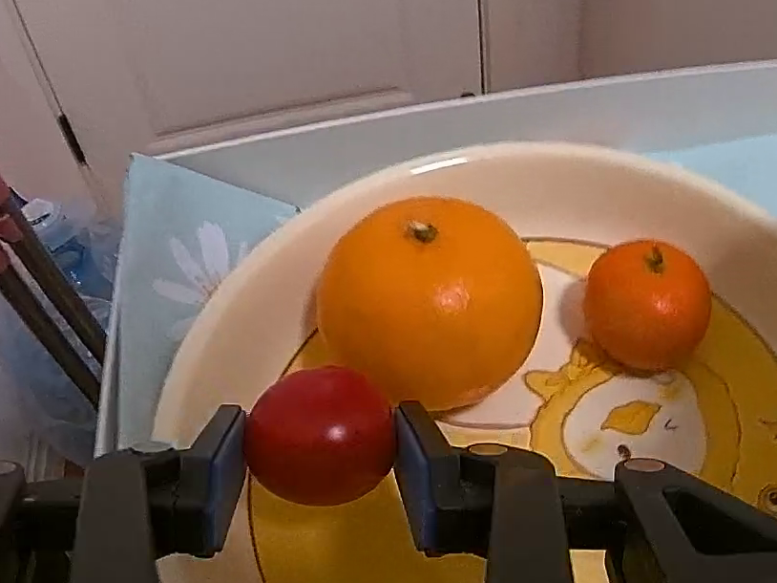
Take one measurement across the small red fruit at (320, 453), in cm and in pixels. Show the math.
Physical span ≈ 2.9 cm
Opposite edges: (313, 369), (325, 505)
Apparent span = √((325 - 313)² + (505 - 369)²) = 137 px
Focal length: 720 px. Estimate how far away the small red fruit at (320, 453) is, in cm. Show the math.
Distance from the camera = focal length · physical span / apparent span = 720 · 2.9 / 137 = 15.2 cm
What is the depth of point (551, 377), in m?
0.200
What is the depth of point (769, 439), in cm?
17.0
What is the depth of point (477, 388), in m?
0.180
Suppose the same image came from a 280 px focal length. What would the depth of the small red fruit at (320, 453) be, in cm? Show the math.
Distance from the camera = focal length · physical span / apparent span = 280 · 2.9 / 137 = 5.9 cm
